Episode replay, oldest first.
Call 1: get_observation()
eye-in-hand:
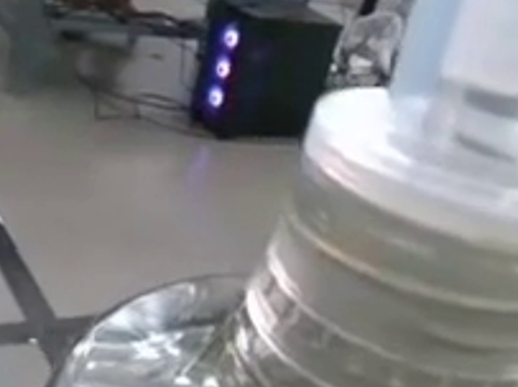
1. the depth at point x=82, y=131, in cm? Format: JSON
{"answer_cm": 288}
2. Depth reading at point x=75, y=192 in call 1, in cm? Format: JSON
{"answer_cm": 244}
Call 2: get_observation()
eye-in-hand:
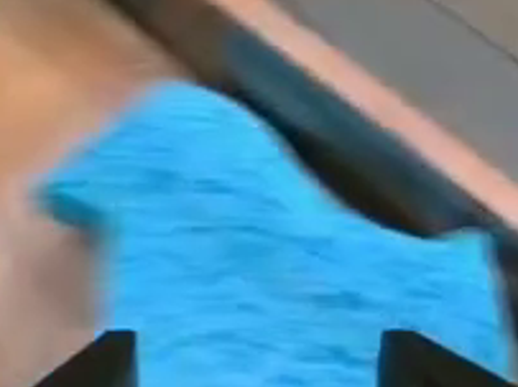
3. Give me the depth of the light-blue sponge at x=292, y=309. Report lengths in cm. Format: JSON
{"answer_cm": 21}
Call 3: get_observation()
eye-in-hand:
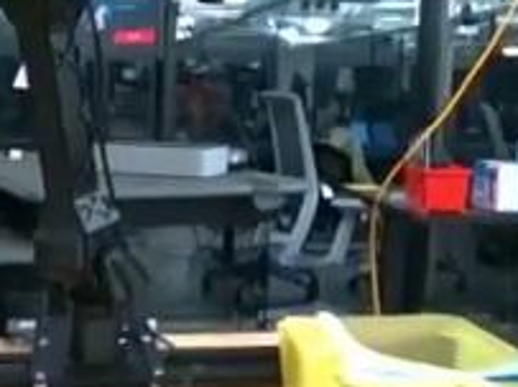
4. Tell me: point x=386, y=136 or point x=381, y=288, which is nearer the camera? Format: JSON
{"answer": "point x=381, y=288"}
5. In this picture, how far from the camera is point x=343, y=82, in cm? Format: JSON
{"answer_cm": 380}
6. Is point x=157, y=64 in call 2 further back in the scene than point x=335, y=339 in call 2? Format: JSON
{"answer": true}
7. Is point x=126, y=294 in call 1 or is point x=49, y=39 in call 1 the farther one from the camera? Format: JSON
{"answer": "point x=49, y=39 in call 1"}
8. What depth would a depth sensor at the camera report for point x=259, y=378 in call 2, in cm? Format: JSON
{"answer_cm": 20}
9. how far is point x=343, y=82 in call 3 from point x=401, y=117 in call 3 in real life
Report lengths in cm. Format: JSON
{"answer_cm": 31}
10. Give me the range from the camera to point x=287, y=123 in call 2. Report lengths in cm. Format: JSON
{"answer_cm": 29}
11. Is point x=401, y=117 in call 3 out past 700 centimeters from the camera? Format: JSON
{"answer": false}
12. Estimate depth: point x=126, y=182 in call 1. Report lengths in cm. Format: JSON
{"answer_cm": 260}
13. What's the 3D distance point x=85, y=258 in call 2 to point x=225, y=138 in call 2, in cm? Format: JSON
{"answer_cm": 6}
